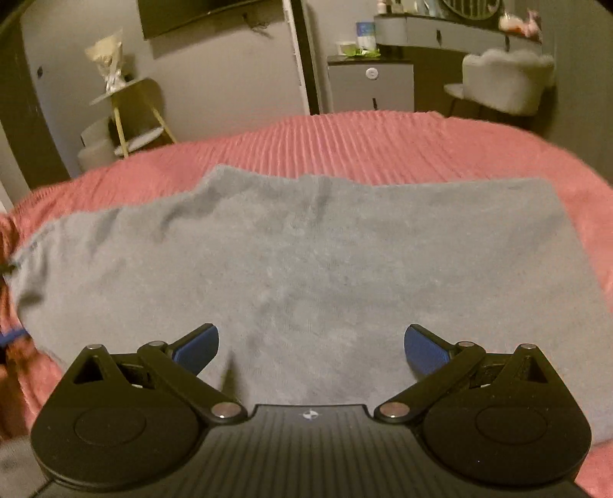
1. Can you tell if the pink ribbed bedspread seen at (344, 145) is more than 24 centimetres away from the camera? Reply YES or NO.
YES
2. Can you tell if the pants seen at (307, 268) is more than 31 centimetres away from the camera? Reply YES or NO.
NO
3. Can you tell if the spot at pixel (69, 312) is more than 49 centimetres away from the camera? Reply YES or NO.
NO
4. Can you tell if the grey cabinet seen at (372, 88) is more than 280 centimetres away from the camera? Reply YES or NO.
NO
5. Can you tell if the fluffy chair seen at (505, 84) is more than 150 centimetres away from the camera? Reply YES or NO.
NO
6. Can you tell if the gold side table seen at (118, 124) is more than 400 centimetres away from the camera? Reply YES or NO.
NO
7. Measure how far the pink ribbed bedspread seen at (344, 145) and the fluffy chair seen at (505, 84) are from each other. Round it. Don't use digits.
One hundred five centimetres
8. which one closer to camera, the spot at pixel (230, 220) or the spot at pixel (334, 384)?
The spot at pixel (334, 384)
